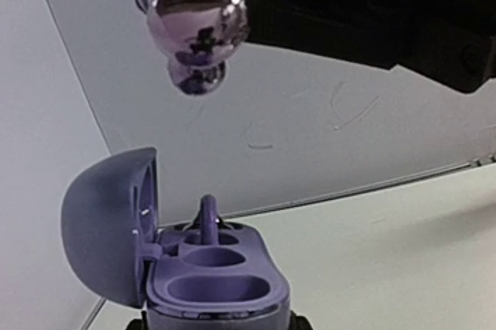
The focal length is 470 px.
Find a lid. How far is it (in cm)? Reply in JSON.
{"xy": [108, 271], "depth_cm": 7.6}
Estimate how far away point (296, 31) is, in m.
0.12
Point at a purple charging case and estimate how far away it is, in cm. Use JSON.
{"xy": [210, 285], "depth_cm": 8.1}
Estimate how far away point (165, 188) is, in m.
0.95
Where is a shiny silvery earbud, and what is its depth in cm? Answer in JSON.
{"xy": [194, 6], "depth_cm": 8.1}
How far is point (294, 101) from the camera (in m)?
0.83
